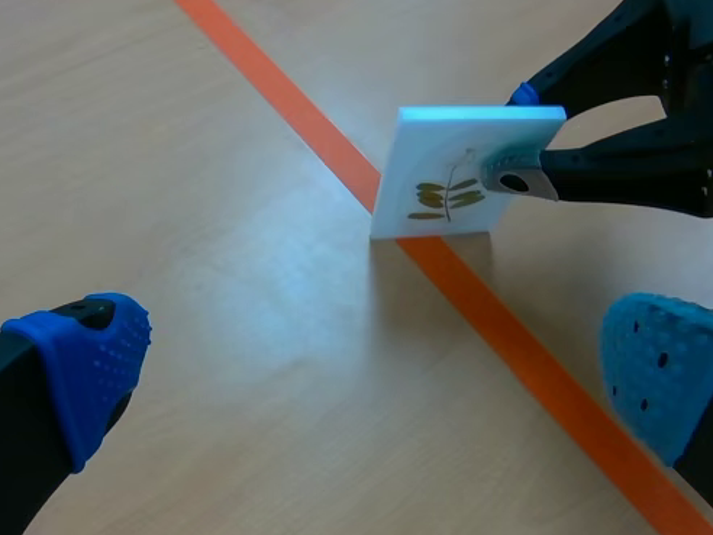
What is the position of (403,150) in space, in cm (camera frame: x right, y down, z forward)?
(1.7, -4.3, 21.3)

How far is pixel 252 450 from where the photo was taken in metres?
0.228

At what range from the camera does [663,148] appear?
187 mm

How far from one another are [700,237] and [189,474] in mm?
264

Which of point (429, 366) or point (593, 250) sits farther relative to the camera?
point (593, 250)

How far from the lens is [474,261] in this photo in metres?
0.273

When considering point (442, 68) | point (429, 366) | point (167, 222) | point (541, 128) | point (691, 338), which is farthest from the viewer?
point (442, 68)

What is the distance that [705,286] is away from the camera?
27.5 centimetres

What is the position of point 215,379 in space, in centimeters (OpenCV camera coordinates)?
(-6.1, 4.8, 23.9)

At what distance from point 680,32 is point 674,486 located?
172 mm

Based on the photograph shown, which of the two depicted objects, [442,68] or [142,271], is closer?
[142,271]

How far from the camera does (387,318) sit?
0.843 ft

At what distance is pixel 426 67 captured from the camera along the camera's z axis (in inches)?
12.79

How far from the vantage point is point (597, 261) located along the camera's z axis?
27.7 centimetres

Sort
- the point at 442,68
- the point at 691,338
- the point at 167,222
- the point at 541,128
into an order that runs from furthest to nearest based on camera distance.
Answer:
1. the point at 442,68
2. the point at 167,222
3. the point at 541,128
4. the point at 691,338

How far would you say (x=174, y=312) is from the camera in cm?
25.1

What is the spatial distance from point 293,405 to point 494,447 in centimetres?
8.5

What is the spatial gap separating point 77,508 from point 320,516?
9.5 centimetres

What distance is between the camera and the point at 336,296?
0.260 meters

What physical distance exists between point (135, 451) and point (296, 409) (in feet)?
0.221

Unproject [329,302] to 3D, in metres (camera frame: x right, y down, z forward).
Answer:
(-0.012, 0.016, 0.259)

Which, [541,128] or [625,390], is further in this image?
[541,128]
